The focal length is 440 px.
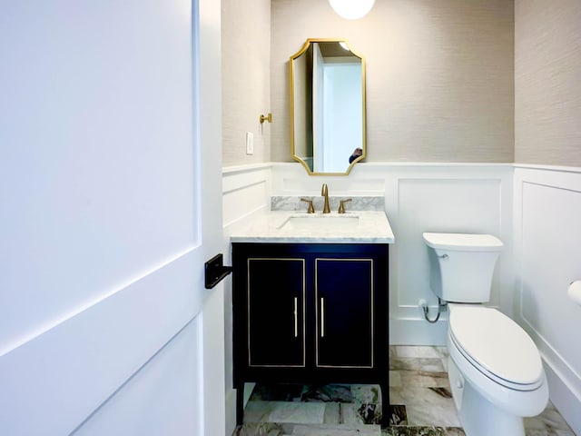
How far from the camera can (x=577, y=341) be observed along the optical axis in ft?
6.19

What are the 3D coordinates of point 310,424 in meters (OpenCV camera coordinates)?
(0.09, 0.91, 1.93)

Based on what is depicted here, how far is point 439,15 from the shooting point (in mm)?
2588

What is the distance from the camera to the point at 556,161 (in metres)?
2.10

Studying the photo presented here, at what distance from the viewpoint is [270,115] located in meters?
2.49

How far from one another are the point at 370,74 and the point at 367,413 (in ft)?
6.15

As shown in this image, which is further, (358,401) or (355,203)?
(355,203)

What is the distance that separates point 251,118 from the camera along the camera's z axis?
222 cm

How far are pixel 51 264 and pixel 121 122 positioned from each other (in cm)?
22

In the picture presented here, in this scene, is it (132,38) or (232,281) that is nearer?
(132,38)

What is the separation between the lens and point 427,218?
8.83 feet

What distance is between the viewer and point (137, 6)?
639 mm

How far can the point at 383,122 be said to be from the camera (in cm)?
266

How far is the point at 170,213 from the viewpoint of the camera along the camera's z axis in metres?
0.76

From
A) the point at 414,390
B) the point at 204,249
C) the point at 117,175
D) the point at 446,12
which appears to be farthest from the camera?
the point at 446,12

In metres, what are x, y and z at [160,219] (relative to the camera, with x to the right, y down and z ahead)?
(-0.22, 0.00, 0.72)

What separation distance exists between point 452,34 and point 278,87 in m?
1.07

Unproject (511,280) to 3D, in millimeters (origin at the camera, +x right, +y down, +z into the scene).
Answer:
(1339, 377, 2656)

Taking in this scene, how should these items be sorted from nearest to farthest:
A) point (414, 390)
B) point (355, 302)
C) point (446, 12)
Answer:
point (355, 302) < point (414, 390) < point (446, 12)

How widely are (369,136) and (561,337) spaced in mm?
1449

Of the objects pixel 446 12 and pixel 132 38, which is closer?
pixel 132 38

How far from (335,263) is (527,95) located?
4.98 feet

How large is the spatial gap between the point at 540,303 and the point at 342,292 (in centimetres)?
117
